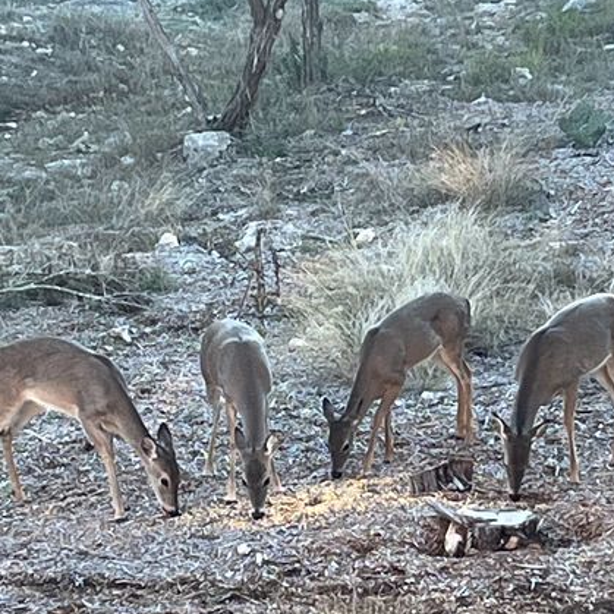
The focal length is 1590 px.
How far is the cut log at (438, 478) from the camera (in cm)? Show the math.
Endpoints: (409, 477), (474, 472)
Actual size ≈ 38.7 cm
Size in the image = sqrt((474 - 409)^2 + (477 - 472)^2) = 65 px
Depth = focal length * actual size / size in the image = 1590 * 38.7 / 65 = 946.7 cm
